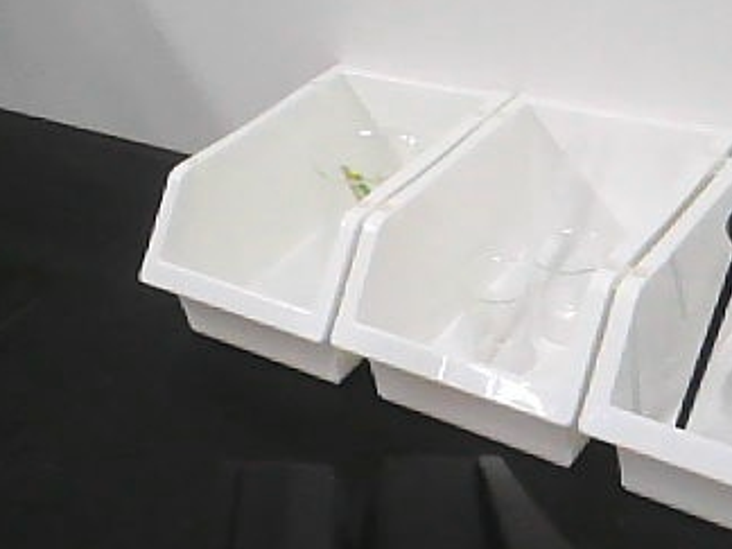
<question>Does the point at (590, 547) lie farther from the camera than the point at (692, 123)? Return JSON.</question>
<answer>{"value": false}</answer>
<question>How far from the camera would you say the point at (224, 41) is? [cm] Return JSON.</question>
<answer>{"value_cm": 91.4}</answer>
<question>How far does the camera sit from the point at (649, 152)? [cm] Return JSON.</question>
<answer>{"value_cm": 72.5}</answer>
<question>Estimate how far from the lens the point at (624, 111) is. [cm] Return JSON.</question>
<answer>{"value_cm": 73.5}</answer>
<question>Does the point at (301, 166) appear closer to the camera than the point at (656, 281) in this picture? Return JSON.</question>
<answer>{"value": false}</answer>
